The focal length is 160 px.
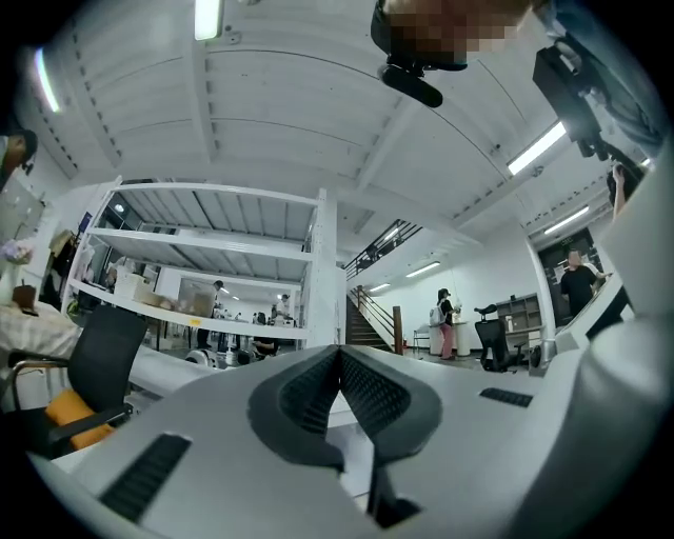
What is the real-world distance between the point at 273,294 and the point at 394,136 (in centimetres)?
578.9

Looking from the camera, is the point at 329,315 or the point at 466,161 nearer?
the point at 329,315

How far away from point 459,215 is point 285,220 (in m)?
2.913

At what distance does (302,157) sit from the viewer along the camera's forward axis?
164.8cm

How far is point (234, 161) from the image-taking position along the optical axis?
1.525 meters

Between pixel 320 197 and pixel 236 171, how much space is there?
4.309 ft

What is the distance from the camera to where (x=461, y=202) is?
82.95 inches

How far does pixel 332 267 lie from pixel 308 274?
349 mm

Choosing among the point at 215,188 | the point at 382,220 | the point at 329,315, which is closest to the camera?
the point at 215,188

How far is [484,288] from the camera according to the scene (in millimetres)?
2675

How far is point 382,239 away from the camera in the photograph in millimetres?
4998

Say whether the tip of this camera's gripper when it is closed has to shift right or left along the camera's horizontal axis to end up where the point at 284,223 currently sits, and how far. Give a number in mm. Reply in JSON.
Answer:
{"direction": "left", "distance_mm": 441}

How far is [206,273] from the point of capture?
1194 millimetres

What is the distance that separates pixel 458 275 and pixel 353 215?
3072 millimetres

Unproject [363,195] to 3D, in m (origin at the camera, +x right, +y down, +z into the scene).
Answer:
(0.346, -0.961, 1.911)

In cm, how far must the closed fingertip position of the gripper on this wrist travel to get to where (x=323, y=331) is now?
114.8

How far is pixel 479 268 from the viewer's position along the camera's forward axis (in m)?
2.844

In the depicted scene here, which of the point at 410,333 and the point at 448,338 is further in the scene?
the point at 410,333

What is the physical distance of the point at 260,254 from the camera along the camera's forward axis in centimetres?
80.4

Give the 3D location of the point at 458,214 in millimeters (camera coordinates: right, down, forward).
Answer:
(2204, -1012, 2378)

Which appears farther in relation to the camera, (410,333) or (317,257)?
(410,333)

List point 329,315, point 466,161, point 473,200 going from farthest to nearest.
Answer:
point 473,200, point 466,161, point 329,315

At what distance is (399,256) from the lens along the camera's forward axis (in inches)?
159.25

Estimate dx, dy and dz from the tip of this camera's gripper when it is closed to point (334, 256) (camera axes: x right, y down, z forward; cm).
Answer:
(-3.1, -17.7, 132.1)

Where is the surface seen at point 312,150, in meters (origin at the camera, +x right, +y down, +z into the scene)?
(-0.283, -1.381, 1.559)

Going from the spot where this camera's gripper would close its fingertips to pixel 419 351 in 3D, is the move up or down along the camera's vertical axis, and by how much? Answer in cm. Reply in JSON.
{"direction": "down", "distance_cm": 204.9}

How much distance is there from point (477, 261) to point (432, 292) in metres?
1.422
